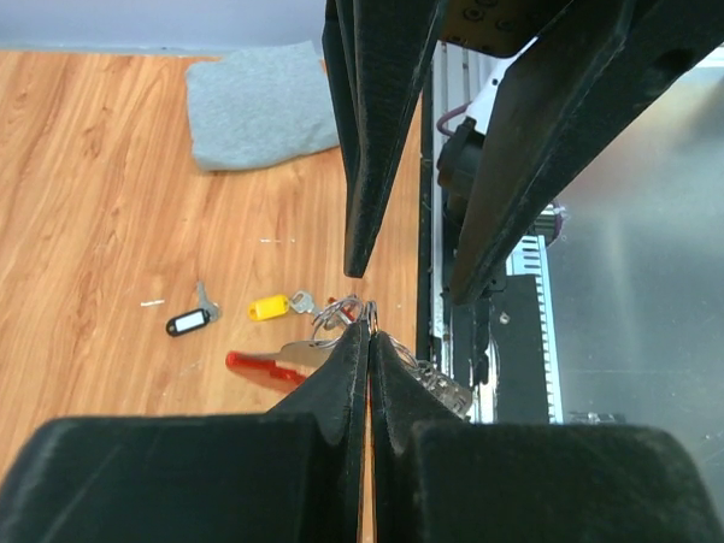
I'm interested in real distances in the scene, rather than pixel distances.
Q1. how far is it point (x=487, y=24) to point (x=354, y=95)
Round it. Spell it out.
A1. four centimetres

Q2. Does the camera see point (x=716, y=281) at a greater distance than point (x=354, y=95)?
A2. yep

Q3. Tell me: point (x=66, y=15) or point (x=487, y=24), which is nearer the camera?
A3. point (x=487, y=24)

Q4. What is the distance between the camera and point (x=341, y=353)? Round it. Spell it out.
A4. twelve centimetres

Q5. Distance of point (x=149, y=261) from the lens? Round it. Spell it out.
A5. fifty-five centimetres

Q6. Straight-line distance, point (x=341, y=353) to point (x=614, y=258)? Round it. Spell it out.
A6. fifty-one centimetres

